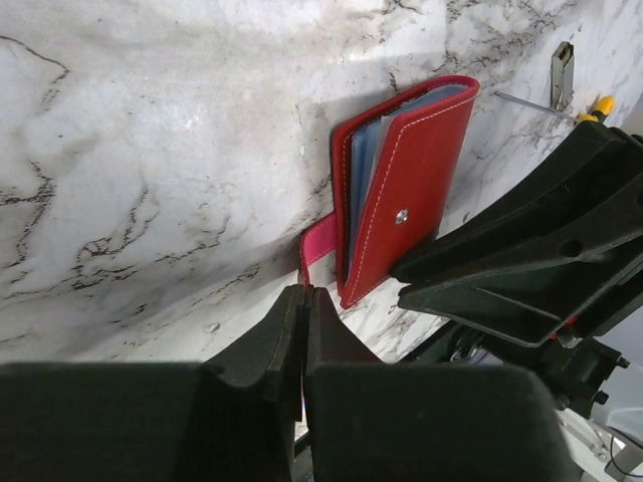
**Question:** I'd like to know the distance between point (x=133, y=117) and the yellow handle seen at (x=604, y=104). Measure in cm. Leave out the unit.
**Answer:** 45.2

**Question:** Point (x=340, y=72) is how far from point (x=462, y=250)? Measure in cm. Leave out the unit.
**Answer:** 11.4

**Question:** What is the depth value of point (x=170, y=459)? Measure in cm. Leave out the unit.
**Answer:** 2.9

